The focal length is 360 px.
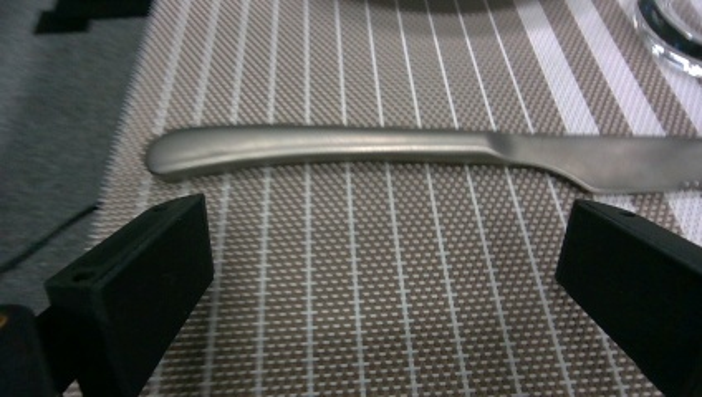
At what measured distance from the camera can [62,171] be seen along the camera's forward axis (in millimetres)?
879

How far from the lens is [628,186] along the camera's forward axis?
0.373 feet

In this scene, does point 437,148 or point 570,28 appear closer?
point 437,148

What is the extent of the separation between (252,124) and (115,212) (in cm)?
5.2

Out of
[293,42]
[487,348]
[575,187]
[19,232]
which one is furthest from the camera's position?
[19,232]

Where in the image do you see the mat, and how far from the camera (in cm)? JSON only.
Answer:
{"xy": [373, 290], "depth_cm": 10.3}

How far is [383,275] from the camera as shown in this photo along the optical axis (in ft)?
0.343

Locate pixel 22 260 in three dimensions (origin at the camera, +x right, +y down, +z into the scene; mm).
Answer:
(-714, 134, 774)

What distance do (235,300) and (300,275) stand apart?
0.064 feet

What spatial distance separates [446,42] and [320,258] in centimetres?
10.3

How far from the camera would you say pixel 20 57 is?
1056 mm

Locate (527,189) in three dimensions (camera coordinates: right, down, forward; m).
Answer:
(0.057, -0.003, 0.116)

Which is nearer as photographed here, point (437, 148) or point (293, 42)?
point (437, 148)

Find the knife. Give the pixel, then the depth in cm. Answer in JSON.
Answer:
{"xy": [398, 149], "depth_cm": 11.9}

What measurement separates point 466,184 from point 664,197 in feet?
0.209

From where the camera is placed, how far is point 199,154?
0.384 feet

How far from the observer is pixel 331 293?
10.3cm

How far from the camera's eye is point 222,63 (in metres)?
0.143

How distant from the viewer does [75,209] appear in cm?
82.9
